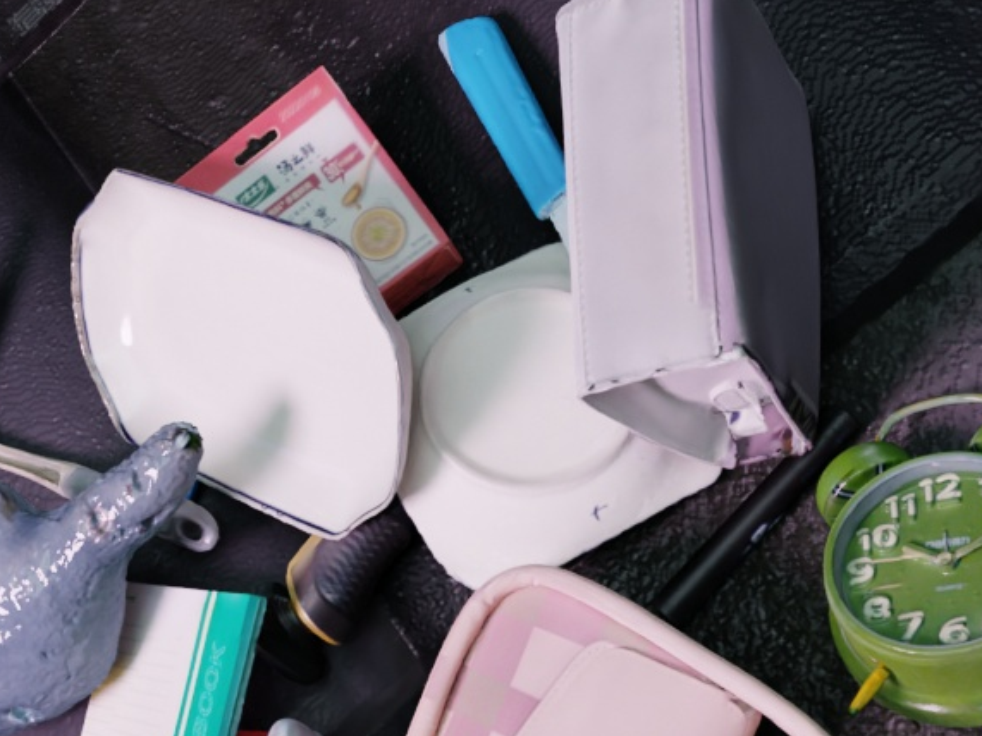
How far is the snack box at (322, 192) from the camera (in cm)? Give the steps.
Edge pixels: (251, 119), (402, 312)
Actual span ≈ 13.5 cm
Span in pixels = √((402 − 251)² + (312 − 119)²) = 245 px
Focal length ≈ 1580 px
Distance from the camera = focal length × actual span ÷ span in pixels = 1580 × 13.5 ÷ 245 = 87.1 cm
